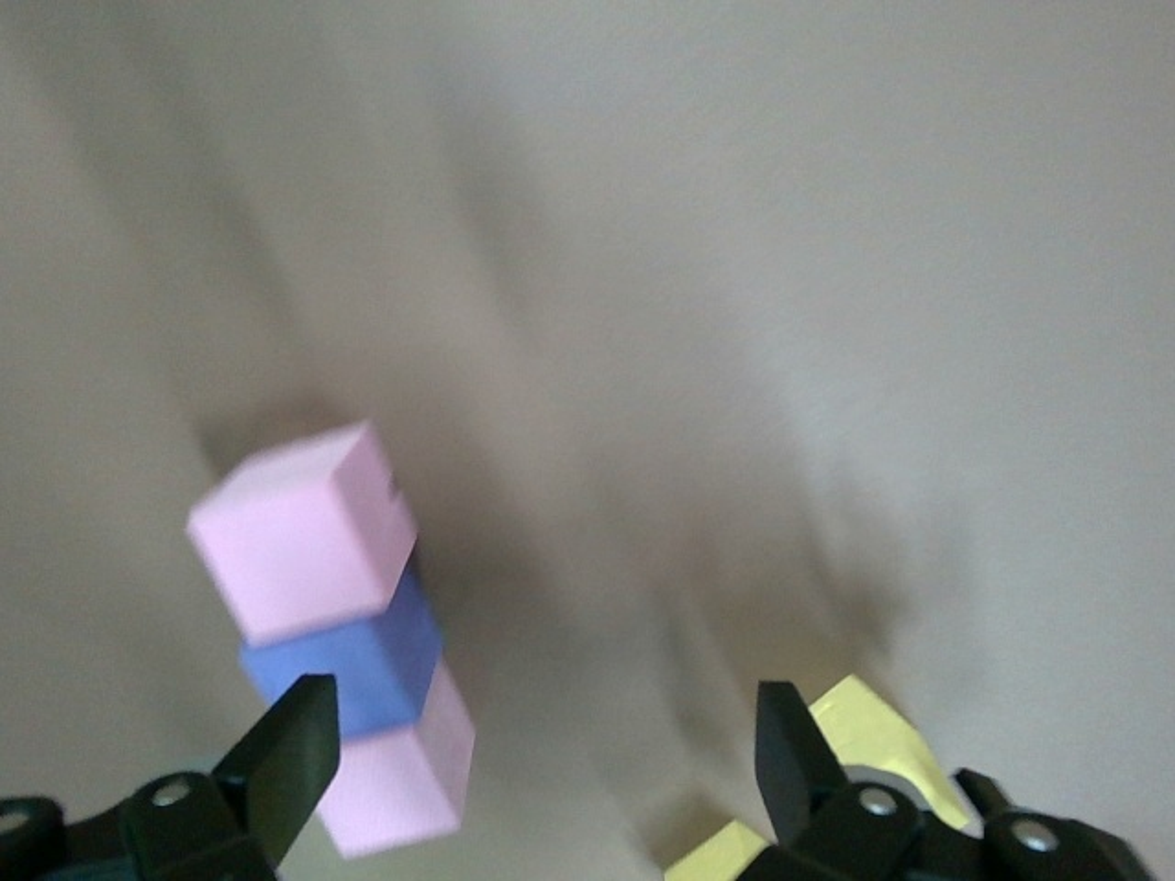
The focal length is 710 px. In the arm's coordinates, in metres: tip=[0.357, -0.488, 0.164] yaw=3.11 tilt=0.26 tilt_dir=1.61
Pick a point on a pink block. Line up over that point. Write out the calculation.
Pink block: pixel (303, 536)
Spot straight below the gripper: (562, 456)
Error right in the image ≈ -0.099 m
Error up in the image ≈ -0.008 m
Image right, in the arm's axes = (cos(yaw), sin(yaw)) = (cos(3.11), sin(3.11)) = (-1.000, 0.032)
Image up, in the arm's axes = (-sin(yaw), cos(yaw)) = (-0.032, -1.000)
Move = error right × image right + error up × image up = -0.099 × (-1.000, 0.032) + (-0.008) × (-0.032, -1.000) = (0.099, 0.005) m
New position = tip + move = (0.357, -0.488) + (0.099, 0.005) = (0.456, -0.483) m
Distance to move = √(0.099² + 0.005²) = 0.099 m
Lined up already (within 0.02 m)? 0.099 ≥ 0.02, so no
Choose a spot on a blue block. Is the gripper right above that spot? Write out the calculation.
Blue block: pixel (380, 659)
Spot straight below the gripper: (562, 456)
Error right in the image ≈ -0.077 m
Error up in the image ≈ -0.067 m
Image right, in the arm's axes = (cos(yaw), sin(yaw)) = (cos(3.11), sin(3.11)) = (-1.000, 0.032)
Image up, in the arm's axes = (-sin(yaw), cos(yaw)) = (-0.032, -1.000)
Move = error right × image right + error up × image up = -0.077 × (-1.000, 0.032) + (-0.067) × (-0.032, -1.000) = (0.079, 0.065) m
New position = tip + move = (0.357, -0.488) + (0.079, 0.065) = (0.436, -0.423) m
Distance to move = √(0.079² + 0.065²) = 0.102 m
Lined up (within 0.02 m)? 0.102 ≥ 0.02, so no
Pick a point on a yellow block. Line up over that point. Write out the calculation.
Yellow block: pixel (737, 854)
Spot straight below the gripper: (562, 456)
Error right in the image ≈ 0.088 m
Error up in the image ≈ -0.233 m
Image right, in the arm's axes = (cos(yaw), sin(yaw)) = (cos(3.11), sin(3.11)) = (-1.000, 0.032)
Image up, in the arm's axes = (-sin(yaw), cos(yaw)) = (-0.032, -1.000)
Move = error right × image right + error up × image up = 0.088 × (-1.000, 0.032) + (-0.233) × (-0.032, -1.000) = (-0.081, 0.236) m
New position = tip + move = (0.357, -0.488) + (-0.081, 0.236) = (0.276, -0.252) m
Distance to move = √((-0.081)² + 0.236²) = 0.250 m
Lined up already (within 0.02 m)? 0.250 ≥ 0.02, so no
